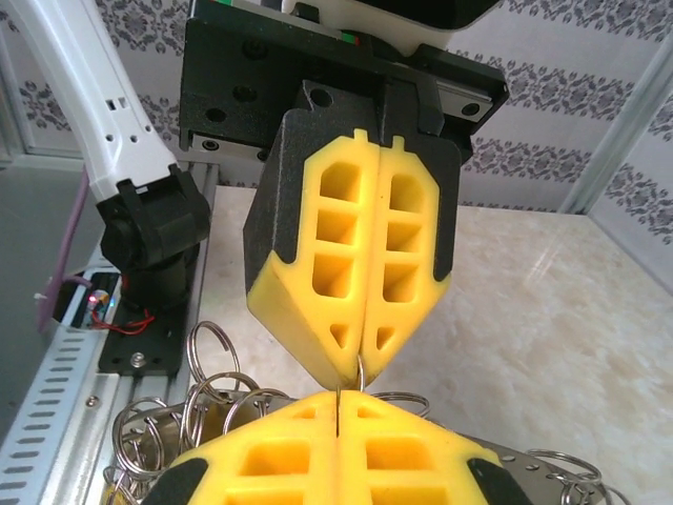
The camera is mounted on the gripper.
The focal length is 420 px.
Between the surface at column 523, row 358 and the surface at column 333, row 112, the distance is 0.46 m.
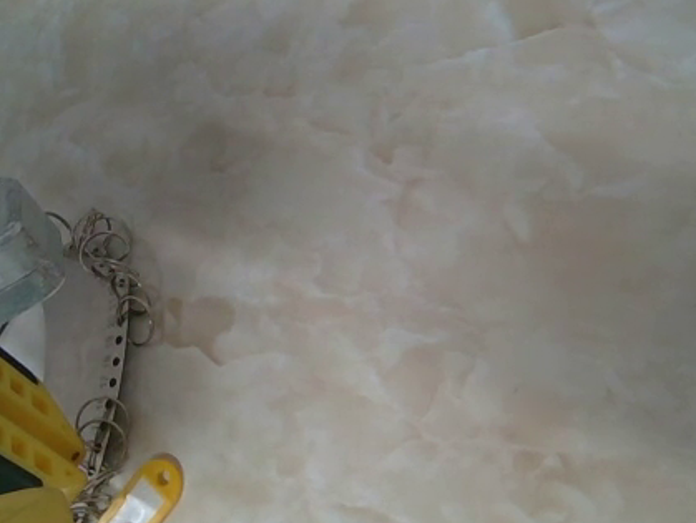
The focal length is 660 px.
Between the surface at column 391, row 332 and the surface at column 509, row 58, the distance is 0.12 m.
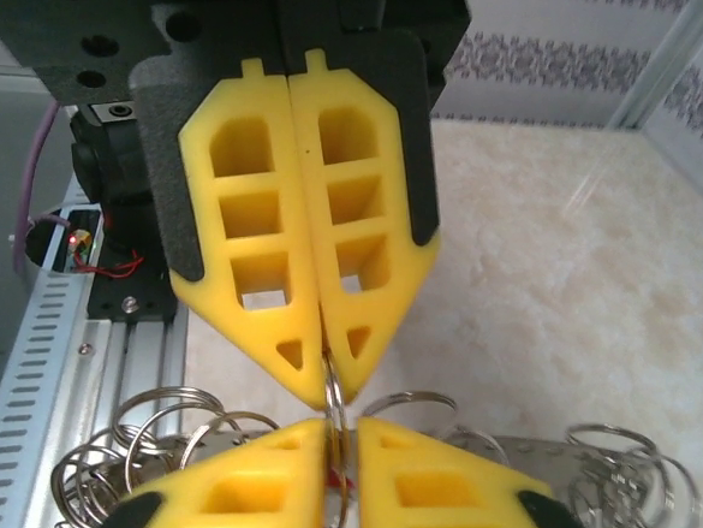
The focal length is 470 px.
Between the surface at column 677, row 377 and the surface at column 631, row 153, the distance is 0.42 m.
